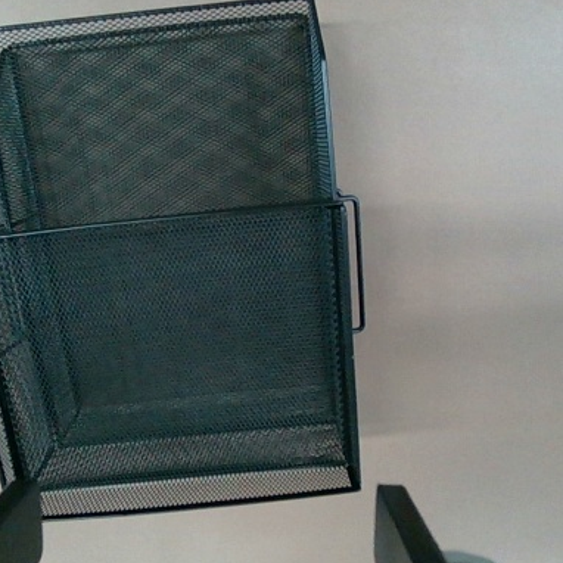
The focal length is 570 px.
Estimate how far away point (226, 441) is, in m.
0.441
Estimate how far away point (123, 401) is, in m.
0.535
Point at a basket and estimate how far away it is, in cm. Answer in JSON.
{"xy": [151, 274], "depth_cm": 50.3}
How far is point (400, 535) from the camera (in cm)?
12.3
